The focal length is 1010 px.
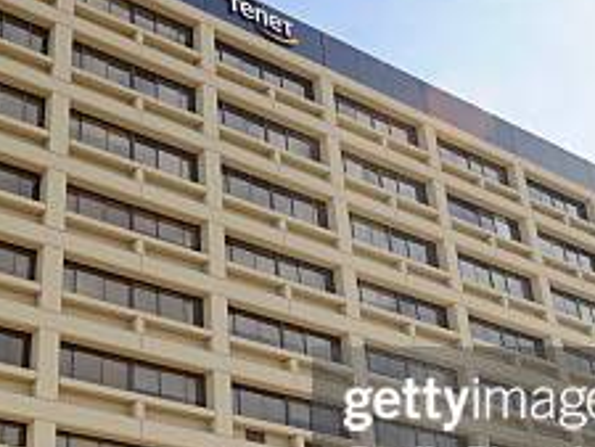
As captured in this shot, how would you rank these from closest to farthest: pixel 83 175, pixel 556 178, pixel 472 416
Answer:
1. pixel 83 175
2. pixel 472 416
3. pixel 556 178

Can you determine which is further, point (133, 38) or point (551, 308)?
point (551, 308)

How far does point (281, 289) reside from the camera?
142 feet

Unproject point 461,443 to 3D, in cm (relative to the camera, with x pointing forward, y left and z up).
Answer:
(4702, -734, -1000)

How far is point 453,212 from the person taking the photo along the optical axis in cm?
5492

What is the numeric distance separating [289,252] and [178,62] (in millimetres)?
9875

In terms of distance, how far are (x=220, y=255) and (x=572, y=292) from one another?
25.6 meters

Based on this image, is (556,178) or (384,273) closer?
(384,273)

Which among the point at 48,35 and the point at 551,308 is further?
the point at 551,308

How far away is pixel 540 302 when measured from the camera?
5581cm

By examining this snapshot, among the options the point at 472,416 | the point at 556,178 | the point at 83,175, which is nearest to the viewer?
the point at 83,175

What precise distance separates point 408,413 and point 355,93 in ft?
56.2

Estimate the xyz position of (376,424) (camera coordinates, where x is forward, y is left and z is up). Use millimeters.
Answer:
(43874, -3324, -8627)

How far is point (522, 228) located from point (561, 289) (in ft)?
13.3

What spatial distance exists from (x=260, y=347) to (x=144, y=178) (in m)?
8.35

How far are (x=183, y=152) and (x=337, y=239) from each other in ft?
27.5

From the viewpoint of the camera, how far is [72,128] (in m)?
39.7

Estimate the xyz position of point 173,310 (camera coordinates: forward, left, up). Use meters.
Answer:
(39.69, 4.95, -3.46)

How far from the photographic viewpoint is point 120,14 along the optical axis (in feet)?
147

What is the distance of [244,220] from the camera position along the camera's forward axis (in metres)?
43.4

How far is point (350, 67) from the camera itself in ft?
177

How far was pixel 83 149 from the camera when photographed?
3903 centimetres

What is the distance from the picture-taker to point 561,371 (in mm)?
54084
